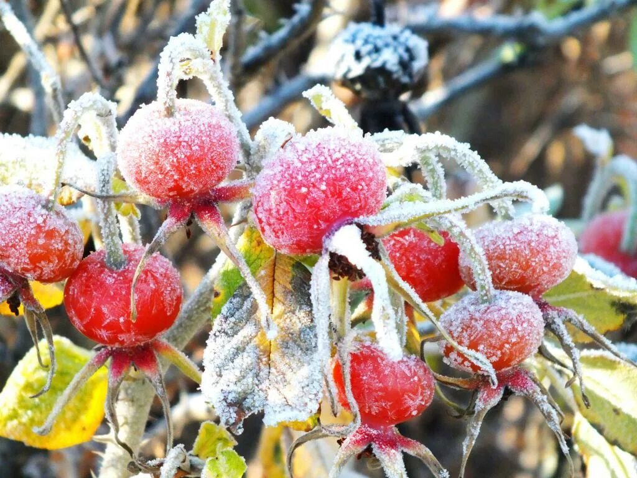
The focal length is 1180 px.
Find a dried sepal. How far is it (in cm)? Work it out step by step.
Location: (379, 285)
Endpoints: (343, 226), (400, 356)
Size in pixels = sqrt((400 - 343)**2 + (356 - 226)**2) = 142 px
Actual size ~ 2.3 cm
Depth = focal length * actual size / size in pixels = 1180 * 2.3 / 142 = 19.1 cm
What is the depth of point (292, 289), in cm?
22.1
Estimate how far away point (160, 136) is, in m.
0.204
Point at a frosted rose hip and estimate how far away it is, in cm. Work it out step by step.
Location: (317, 188)
Endpoints: (261, 229), (374, 147)
Size in pixels = sqrt((374 - 261)**2 + (229 - 147)**2) = 140 px
Actual size ~ 2.3 cm
Depth = focal length * actual size / size in pixels = 1180 * 2.3 / 140 = 19.4 cm
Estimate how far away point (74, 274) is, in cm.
22.4
